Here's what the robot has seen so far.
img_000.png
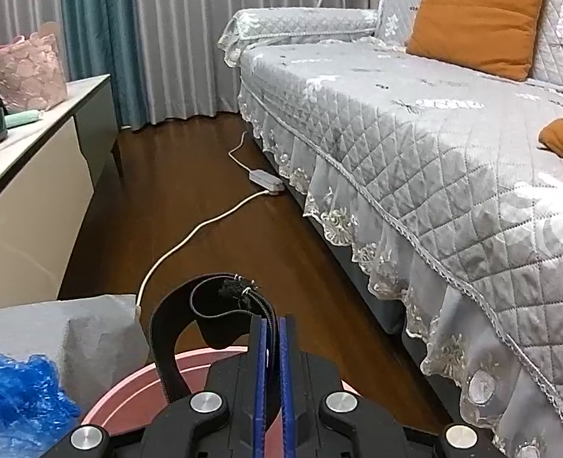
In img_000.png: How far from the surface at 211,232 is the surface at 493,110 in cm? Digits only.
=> 76.6
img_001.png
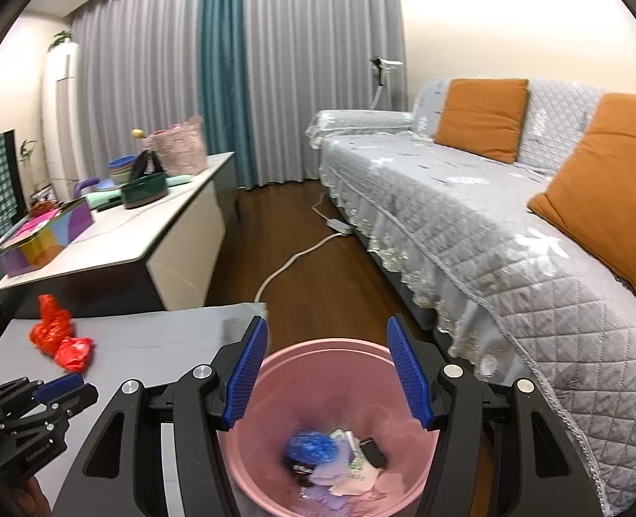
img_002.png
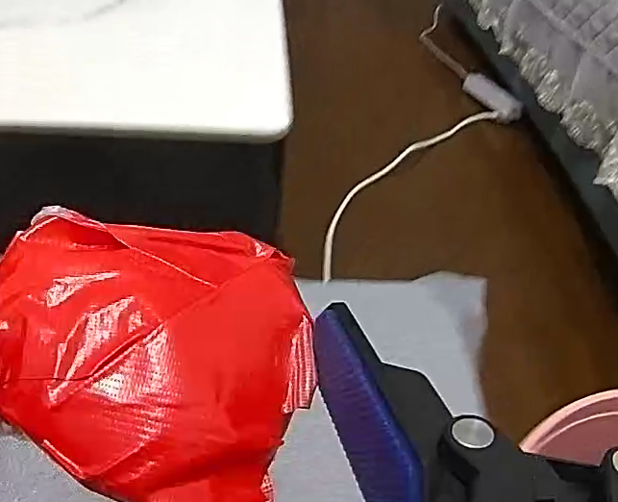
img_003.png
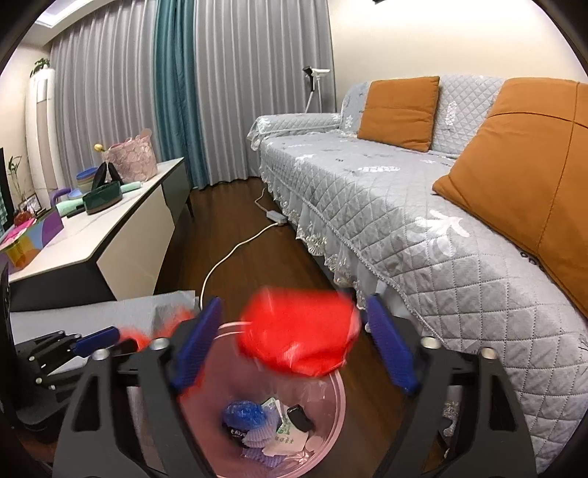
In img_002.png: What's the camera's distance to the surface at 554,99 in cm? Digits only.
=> 95.7
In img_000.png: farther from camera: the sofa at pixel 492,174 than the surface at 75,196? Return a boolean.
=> false
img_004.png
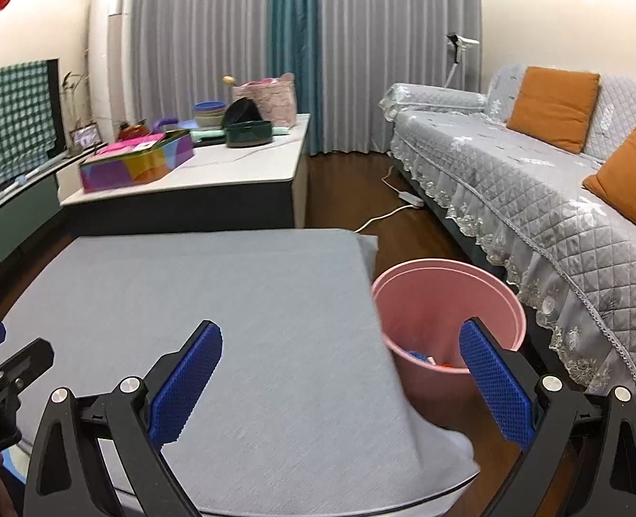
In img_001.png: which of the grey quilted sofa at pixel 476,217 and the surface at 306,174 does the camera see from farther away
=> surface at 306,174
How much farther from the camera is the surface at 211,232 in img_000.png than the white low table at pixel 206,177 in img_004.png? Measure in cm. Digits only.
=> 51.0
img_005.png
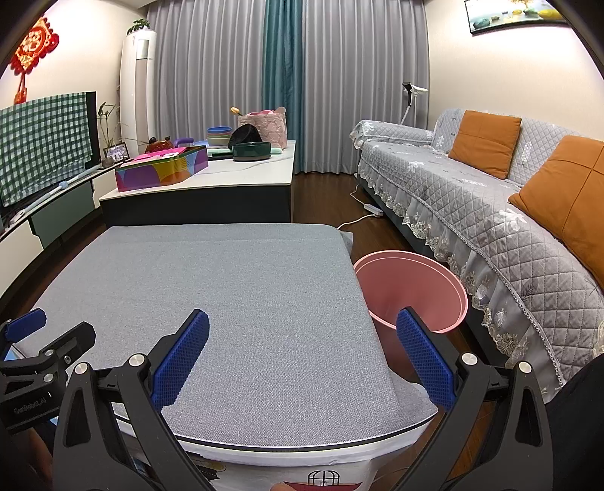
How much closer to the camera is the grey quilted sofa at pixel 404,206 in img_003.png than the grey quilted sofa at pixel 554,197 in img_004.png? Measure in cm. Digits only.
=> 11.3
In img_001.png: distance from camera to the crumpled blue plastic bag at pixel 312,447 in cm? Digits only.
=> 35.4
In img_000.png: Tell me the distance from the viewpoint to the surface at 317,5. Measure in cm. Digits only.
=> 186.6
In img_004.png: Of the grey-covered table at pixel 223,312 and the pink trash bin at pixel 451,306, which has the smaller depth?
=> grey-covered table
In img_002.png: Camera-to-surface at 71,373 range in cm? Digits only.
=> 10.5
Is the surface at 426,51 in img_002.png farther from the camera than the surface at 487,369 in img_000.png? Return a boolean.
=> true
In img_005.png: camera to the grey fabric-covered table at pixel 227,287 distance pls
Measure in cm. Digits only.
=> 35.4
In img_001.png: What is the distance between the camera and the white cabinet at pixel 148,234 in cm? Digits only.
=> 37.7
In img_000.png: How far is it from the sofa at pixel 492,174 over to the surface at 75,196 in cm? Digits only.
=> 75.6
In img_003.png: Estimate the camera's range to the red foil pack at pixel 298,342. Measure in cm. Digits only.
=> 10.2
